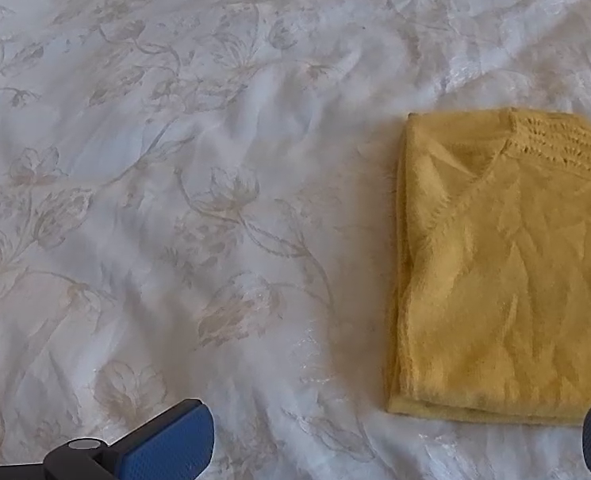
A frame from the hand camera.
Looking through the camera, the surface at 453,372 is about 317mm away.
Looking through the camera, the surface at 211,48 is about 575mm away.
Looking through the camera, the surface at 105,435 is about 350mm away.
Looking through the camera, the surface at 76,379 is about 374mm away.
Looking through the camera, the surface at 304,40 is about 561mm away.
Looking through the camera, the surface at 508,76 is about 488mm away.
